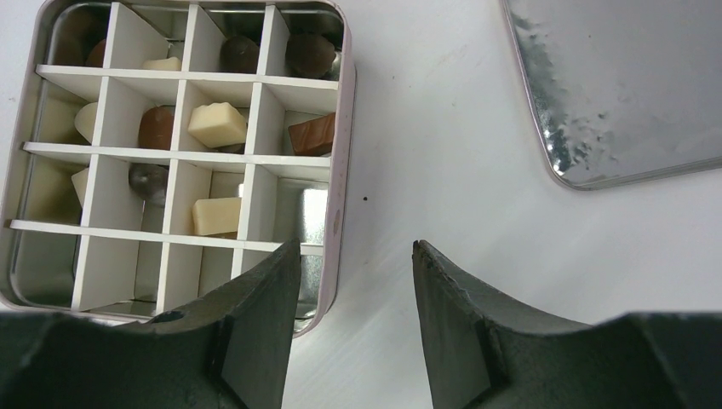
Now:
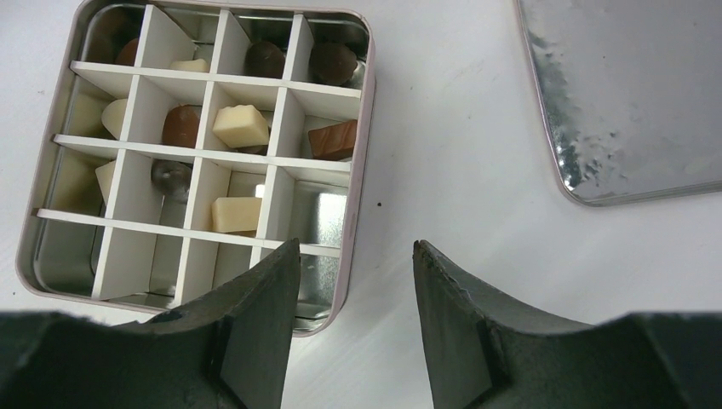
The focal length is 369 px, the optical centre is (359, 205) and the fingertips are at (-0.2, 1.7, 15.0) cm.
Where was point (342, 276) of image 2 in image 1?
[328, 274]
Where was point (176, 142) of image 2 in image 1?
[153, 145]
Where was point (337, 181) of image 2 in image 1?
[320, 176]
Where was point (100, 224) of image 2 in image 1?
[76, 233]
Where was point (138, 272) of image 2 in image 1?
[121, 279]
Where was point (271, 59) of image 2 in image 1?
[246, 54]
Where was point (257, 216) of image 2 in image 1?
[237, 216]
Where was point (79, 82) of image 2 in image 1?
[47, 86]
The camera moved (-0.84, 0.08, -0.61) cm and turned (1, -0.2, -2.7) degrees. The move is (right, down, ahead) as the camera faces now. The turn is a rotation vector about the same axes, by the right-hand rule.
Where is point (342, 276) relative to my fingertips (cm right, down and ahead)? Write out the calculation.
In image 1: (328, 274)
Lens distortion: small
Corrected for the turn = (328, 274) rotated by (-1, 0.2, 2.7) degrees = (326, 279)
Shift in x = 326 - 342 = -16 px
Pixels from centre = 326 - 359 = -33 px
Depth = (focal length × move right - pixels from centre × move ahead) / shift = (369 × (-0.84) - (-33) × (-0.61)) / (-16) = (-309.96 - 20.13) / (-16) = -330.09 / (-16) = 20.6 cm
Right of the camera = (x - centre x) × depth / focal length = (342 - 359) × 20.6 / 369 = -0.9 cm
Down from the camera = (y - centre y) × depth / focal length = (276 - 205) × 20.6 / 369 = 4.0 cm
Offset = (right, down, depth) - fingertips = (-0.9, 4.0, 20.6) - (-0.2, 1.7, 15.0) = (-0.7, 2.3, 5.6) cm
Between the fingers? no
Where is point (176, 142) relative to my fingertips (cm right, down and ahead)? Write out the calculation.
In image 1: (153, 145)
Lens distortion: small
Corrected for the turn = (153, 145) rotated by (-1, 0.2, 2.7) degrees = (158, 142)
Shift in x = 158 - 176 = -18 px
Pixels from centre = 158 - 359 = -201 px
Depth = (focal length × move right - pixels from centre × move ahead) / shift = (369 × (-0.84) - (-201) × (-0.61)) / (-18) = (-309.96 - 122.61) / (-18) = -432.57 / (-18) = 24.0 cm
Right of the camera = (x - centre x) × depth / focal length = (176 - 359) × 24.0 / 369 = -11.9 cm
Down from the camera = (y - centre y) × depth / focal length = (142 - 205) × 24.0 / 369 = -4.1 cm
Offset = (right, down, depth) - fingertips = (-11.9, -4.1, 24.0) - (-0.2, 1.7, 15.0) = (-11.7, -5.8, 9.0) cm
Between the fingers? no
